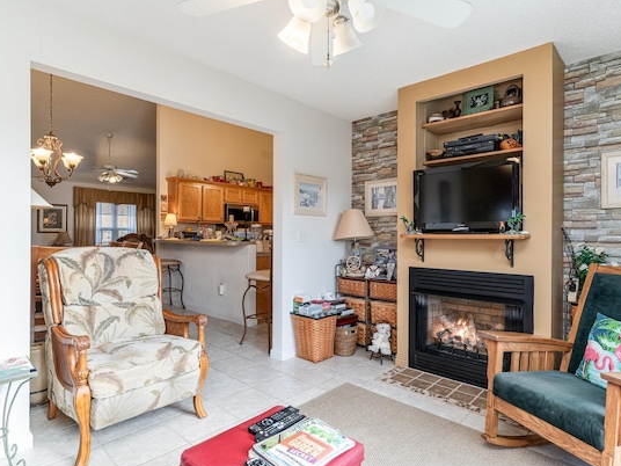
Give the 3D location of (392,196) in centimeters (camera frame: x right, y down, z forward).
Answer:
(89, -39, 383)

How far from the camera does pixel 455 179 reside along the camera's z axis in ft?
9.35

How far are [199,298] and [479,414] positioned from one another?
13.9 ft

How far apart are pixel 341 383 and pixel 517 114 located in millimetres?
2574

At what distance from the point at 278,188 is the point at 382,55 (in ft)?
4.88

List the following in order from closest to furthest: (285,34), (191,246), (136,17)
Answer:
(285,34) < (136,17) < (191,246)

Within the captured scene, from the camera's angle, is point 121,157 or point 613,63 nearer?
point 613,63

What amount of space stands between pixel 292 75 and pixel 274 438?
2717 mm

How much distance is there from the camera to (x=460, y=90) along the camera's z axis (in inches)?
115

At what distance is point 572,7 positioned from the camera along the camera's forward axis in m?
2.07

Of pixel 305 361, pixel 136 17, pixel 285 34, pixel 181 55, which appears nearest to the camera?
pixel 285 34

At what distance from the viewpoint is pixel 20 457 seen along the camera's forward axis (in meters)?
1.93

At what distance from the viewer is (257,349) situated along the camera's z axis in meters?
3.76

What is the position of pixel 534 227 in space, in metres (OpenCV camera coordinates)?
(1.63, -0.04, 2.54)

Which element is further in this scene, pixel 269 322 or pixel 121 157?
pixel 121 157

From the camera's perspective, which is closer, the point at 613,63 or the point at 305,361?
the point at 613,63

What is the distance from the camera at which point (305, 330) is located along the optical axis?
3393 mm

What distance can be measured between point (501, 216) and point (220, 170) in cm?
525

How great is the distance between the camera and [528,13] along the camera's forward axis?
7.05ft

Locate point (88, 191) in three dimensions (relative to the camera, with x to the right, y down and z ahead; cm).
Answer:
(-581, -107, 958)

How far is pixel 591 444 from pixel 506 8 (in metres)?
2.33

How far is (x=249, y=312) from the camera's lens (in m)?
4.70

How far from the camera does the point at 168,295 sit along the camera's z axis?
595 centimetres
